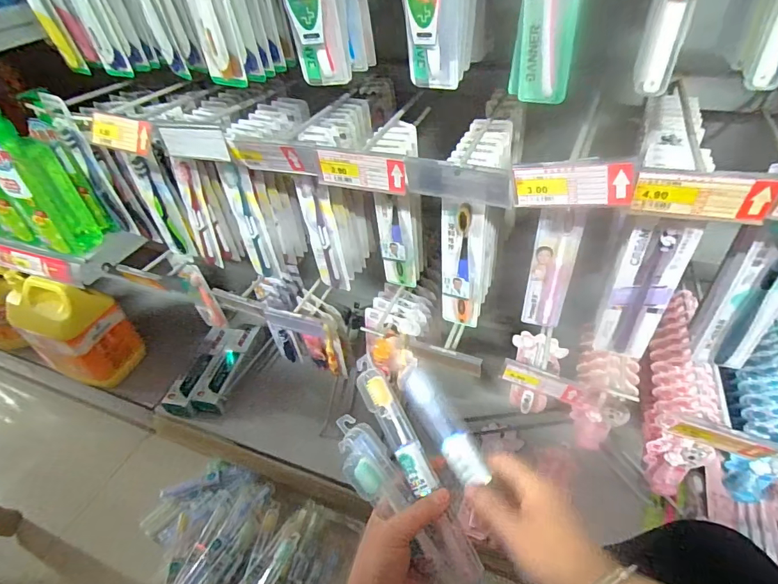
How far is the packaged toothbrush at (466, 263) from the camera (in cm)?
54.6
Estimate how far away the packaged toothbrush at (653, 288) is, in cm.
48.8
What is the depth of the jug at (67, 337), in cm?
98.0
